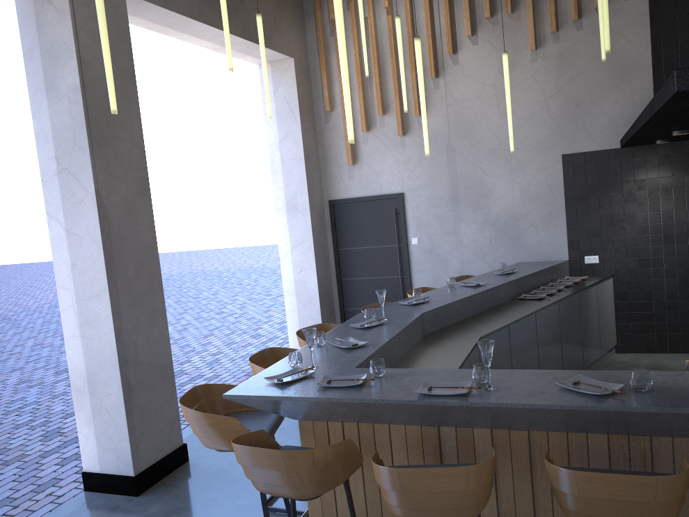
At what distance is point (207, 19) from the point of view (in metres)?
5.87

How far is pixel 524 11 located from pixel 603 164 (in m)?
1.94

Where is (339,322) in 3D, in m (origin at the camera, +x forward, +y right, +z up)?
(8.27, -0.06, -0.86)

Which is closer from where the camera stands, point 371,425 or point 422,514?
point 422,514

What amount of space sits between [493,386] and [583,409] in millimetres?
458

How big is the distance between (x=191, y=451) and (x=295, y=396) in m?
2.77

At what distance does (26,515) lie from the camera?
4.62 meters

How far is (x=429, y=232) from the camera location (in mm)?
7650

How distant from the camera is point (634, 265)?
6824mm

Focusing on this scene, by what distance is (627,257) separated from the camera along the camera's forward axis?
684 cm

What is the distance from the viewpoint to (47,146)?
4546mm

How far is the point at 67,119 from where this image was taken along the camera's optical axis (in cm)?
444

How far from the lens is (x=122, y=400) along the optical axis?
458cm

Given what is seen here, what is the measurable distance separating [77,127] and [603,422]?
3.87 m

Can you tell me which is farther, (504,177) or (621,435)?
(504,177)

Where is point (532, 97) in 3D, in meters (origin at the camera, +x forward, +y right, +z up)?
(7.01, 2.14, 1.83)

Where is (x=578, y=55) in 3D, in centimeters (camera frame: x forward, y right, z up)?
(678, 258, 223)

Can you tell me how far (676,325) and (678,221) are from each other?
44.4 inches

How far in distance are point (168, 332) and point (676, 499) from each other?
397 centimetres

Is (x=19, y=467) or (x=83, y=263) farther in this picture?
(x=19, y=467)

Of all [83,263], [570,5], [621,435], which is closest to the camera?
[621,435]

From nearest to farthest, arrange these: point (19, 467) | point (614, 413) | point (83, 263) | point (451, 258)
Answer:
point (614, 413) → point (83, 263) → point (19, 467) → point (451, 258)

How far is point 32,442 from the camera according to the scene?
6.22 meters
